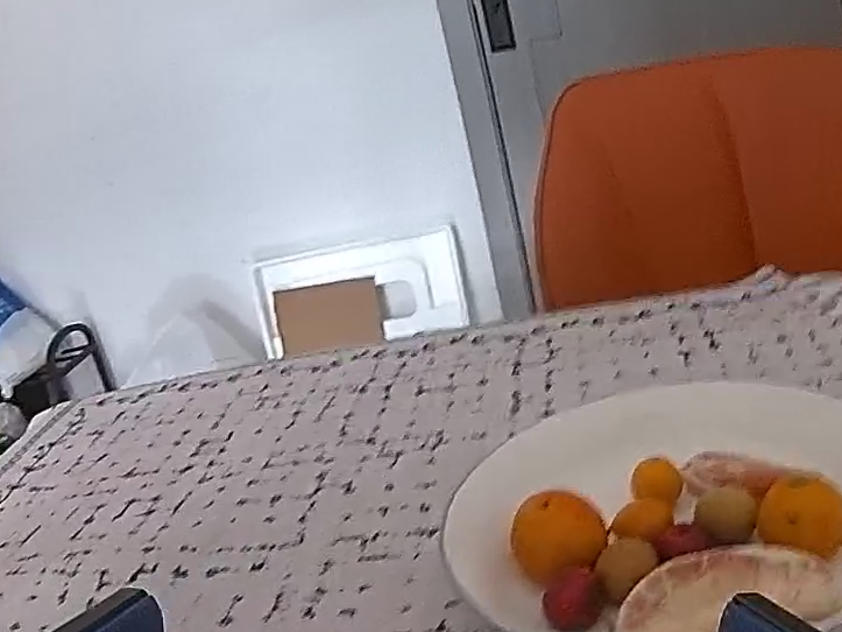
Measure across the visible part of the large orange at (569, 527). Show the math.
Actual size ≈ 4.0 cm
Opposite edges: (511, 551), (601, 515)
Apparent size = √((601 - 511)² + (551 - 515)²) = 97 px
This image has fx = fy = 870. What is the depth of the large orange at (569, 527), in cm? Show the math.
Distance = focal length × actual size / apparent size = 870 × 4.0 / 97 = 35.9 cm
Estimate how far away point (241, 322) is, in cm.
203.7
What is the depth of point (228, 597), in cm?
41.6
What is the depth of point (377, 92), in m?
1.79
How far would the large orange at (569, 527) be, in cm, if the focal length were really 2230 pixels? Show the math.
Distance = focal length × actual size / apparent size = 2230 × 4.0 / 97 = 92.0 cm
